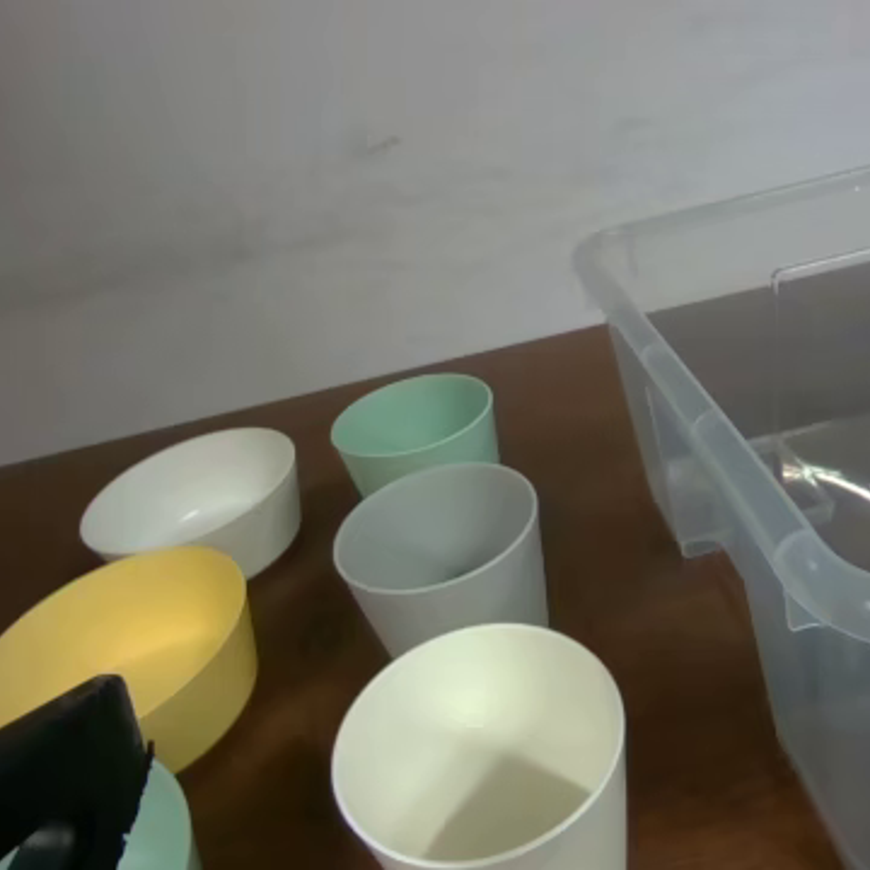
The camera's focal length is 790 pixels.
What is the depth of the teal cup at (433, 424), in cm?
37.7
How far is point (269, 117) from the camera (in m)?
0.536
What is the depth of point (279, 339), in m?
0.613
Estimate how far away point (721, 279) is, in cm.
38.2
